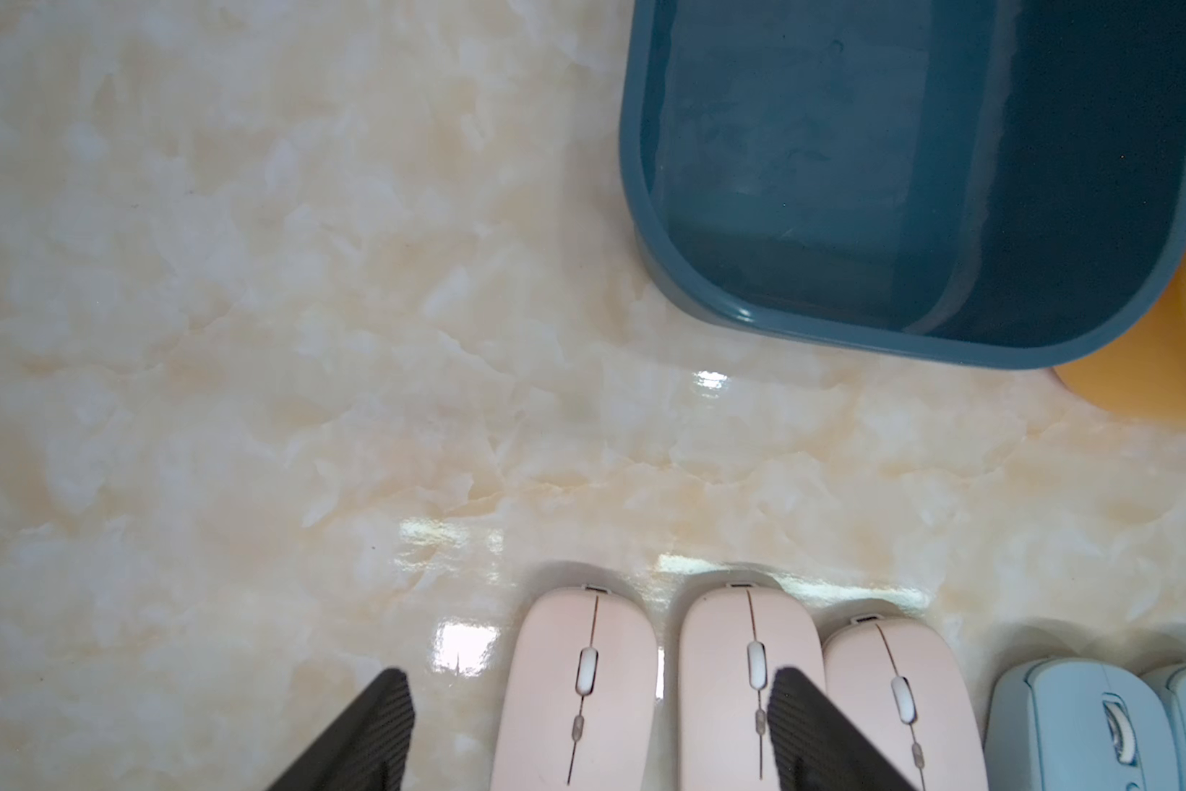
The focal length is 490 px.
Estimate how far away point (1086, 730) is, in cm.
18.5
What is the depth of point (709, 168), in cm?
19.2
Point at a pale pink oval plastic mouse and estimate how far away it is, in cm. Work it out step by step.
Location: (573, 742)
Opposite edges: (501, 720), (648, 745)
Size in the image = √((648 - 501)² + (745 - 720)²) = 149 px
True size ≈ 5.6 cm
Distance = focal length · true size / size in the image = 490 · 5.6 / 149 = 18.4 cm
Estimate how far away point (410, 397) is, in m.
0.197
